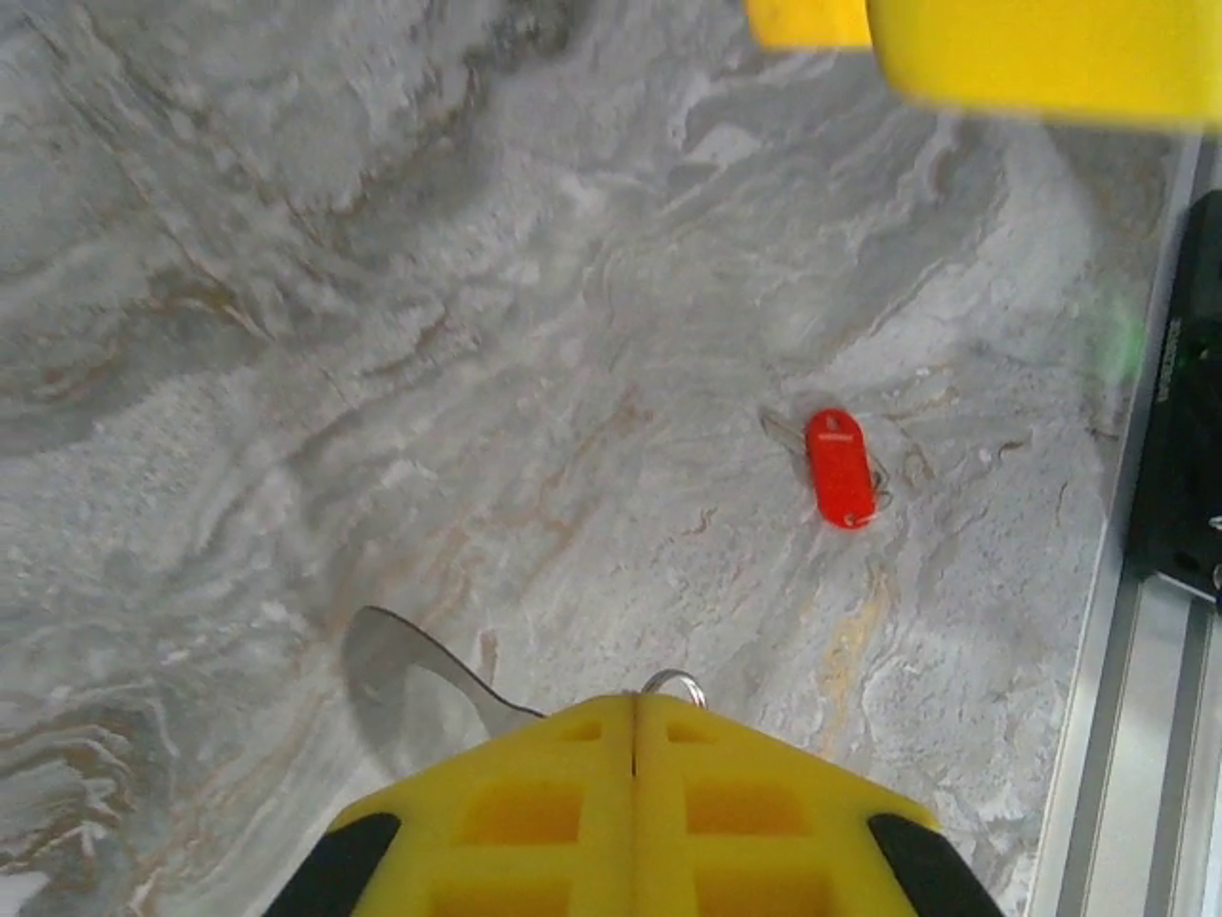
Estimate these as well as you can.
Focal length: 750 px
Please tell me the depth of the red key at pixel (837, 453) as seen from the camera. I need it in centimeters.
28.3 cm.

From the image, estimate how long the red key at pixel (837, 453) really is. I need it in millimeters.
47 mm.

